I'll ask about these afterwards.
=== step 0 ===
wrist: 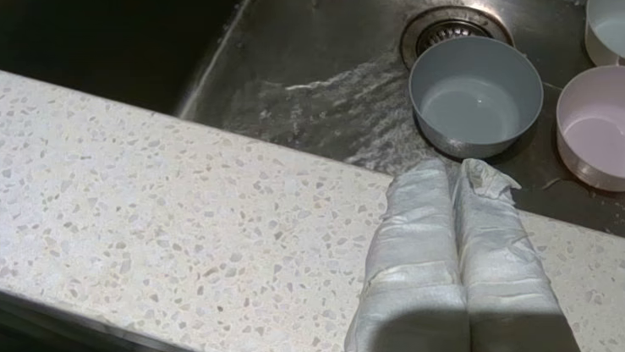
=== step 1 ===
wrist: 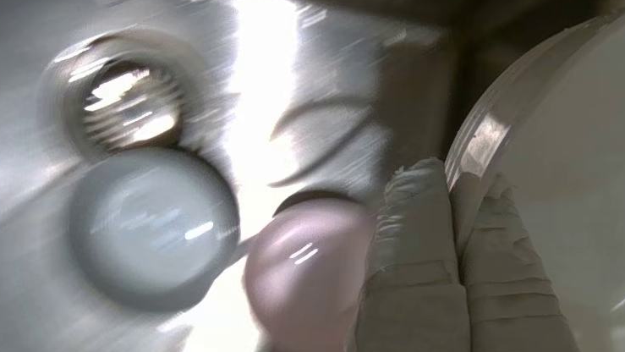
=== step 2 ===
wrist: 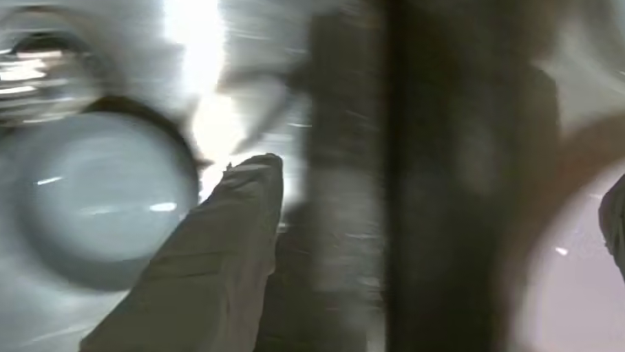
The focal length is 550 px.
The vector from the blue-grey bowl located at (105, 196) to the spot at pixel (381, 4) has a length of 26cm.
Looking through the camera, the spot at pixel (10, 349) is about 45cm away.
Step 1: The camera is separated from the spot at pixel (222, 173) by 46cm.
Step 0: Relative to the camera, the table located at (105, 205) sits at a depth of 25cm.
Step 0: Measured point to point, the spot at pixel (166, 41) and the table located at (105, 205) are 29cm apart.
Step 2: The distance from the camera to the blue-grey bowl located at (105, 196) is 44cm.
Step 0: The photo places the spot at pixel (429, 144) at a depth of 52cm.
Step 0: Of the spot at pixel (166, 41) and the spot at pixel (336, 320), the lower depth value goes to the spot at pixel (336, 320).
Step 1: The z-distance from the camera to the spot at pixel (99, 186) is 45cm.
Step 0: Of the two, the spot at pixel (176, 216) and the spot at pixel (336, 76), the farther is the spot at pixel (336, 76).
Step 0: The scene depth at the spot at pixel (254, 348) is 22cm.
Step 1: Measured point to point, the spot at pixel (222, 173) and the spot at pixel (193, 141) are 3cm apart.
